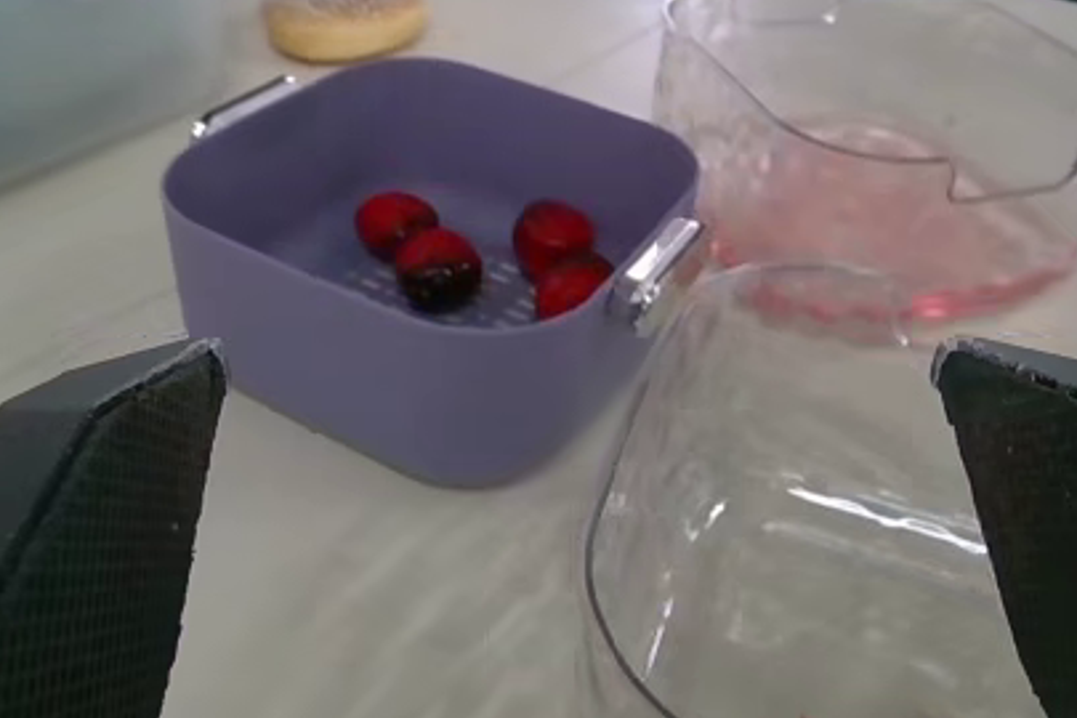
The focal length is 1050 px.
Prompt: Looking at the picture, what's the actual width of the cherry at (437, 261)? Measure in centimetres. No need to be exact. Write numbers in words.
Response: Three centimetres

